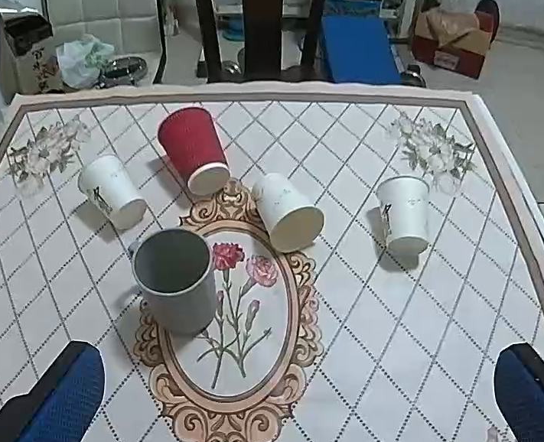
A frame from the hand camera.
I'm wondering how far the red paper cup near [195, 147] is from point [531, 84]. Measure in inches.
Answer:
The distance is about 90.6 inches.
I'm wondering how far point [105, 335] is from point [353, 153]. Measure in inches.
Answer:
The distance is about 18.0 inches.
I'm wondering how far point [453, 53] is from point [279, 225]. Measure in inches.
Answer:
The distance is about 79.3 inches.
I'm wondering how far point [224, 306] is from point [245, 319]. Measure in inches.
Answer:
The distance is about 1.2 inches.
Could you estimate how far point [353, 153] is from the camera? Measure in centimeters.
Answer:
Estimated at 73.5 centimeters.
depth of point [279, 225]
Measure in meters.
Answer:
Depth: 0.568 meters.
